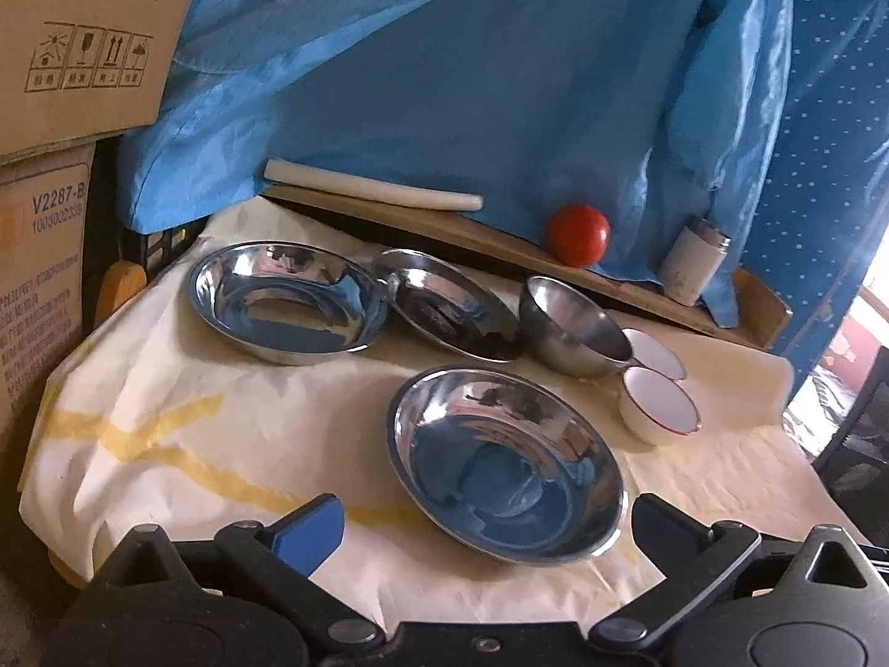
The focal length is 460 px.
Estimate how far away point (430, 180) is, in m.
0.449
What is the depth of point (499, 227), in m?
0.483
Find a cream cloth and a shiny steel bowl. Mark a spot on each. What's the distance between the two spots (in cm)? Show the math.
Cream cloth: pixel (187, 434), depth ≈ 20.6 cm
Shiny steel bowl: pixel (501, 462), depth ≈ 31.0 cm
Gap across the image ≈ 17.0 cm
Depth gap = 31.0 - 20.6 = 10.4 cm
Distance = sqrt(gap across the image^2 + depth gap^2) = sqrt(17.0^2 + 10.4^2) = 19.9 cm
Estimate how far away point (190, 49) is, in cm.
15.5
